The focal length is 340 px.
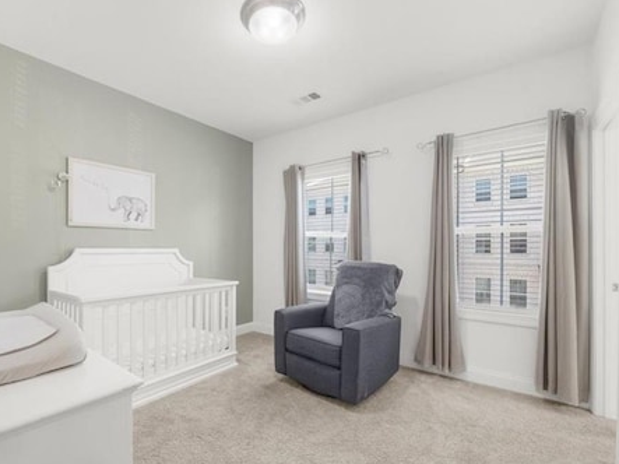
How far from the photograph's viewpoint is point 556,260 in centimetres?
251

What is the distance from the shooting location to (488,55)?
2687mm

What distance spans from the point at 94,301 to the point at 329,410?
1.72m

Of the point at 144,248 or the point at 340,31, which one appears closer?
the point at 340,31

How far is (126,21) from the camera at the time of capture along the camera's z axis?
2.09 meters

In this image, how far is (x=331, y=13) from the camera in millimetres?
2127

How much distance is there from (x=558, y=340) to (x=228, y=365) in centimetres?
253

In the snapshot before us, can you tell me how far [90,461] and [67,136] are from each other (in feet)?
9.07

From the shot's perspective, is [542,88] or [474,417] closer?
[474,417]

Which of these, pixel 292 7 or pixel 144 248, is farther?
pixel 144 248

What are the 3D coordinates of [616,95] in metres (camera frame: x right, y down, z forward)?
(1.55, -0.69, 1.95)

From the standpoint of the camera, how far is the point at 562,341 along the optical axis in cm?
246

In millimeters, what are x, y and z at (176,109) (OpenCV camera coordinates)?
(-1391, -1252, 3416)

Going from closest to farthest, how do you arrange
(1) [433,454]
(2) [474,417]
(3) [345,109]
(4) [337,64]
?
1. (1) [433,454]
2. (2) [474,417]
3. (4) [337,64]
4. (3) [345,109]

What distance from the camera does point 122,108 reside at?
2994 mm

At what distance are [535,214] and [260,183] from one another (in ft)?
9.46

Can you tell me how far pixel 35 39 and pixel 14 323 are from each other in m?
2.29

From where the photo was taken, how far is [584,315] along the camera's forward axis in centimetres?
244

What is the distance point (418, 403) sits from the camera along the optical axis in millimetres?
2430

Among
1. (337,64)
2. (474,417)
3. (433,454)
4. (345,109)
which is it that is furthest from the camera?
(345,109)

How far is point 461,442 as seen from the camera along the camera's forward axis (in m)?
1.98

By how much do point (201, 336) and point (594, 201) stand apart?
301 centimetres

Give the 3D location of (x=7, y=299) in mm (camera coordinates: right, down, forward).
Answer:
(-2199, 493, 2205)
